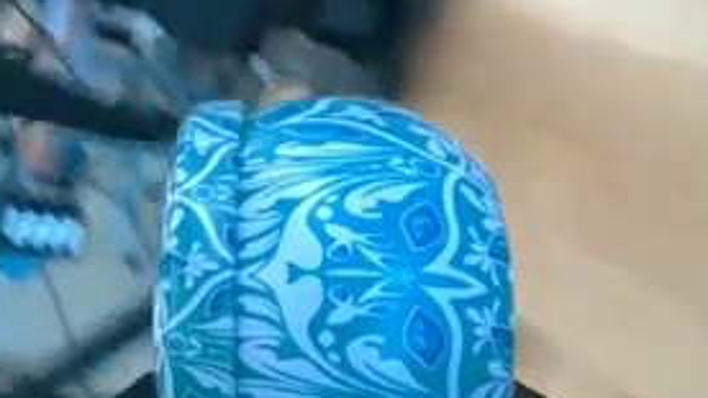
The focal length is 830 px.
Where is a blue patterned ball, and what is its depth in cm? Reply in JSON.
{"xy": [339, 342], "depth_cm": 8.3}
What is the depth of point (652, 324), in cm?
36.4
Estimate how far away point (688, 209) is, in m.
0.35
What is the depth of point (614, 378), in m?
0.38
